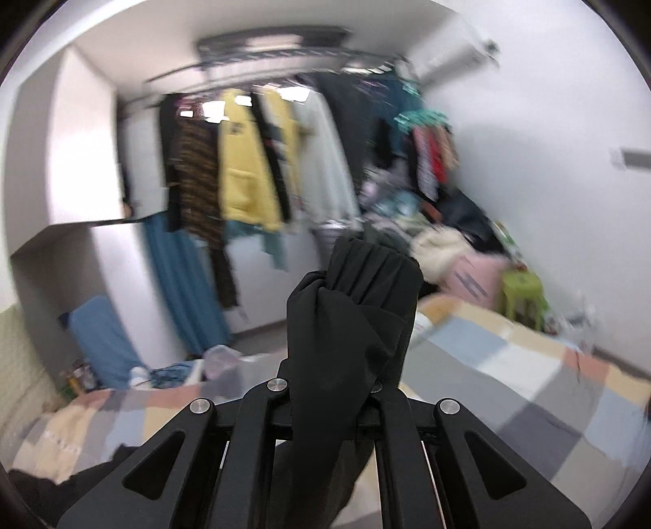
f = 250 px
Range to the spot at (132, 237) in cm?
134
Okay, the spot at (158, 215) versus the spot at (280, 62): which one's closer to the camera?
spot at (280, 62)
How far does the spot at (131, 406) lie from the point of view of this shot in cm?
58
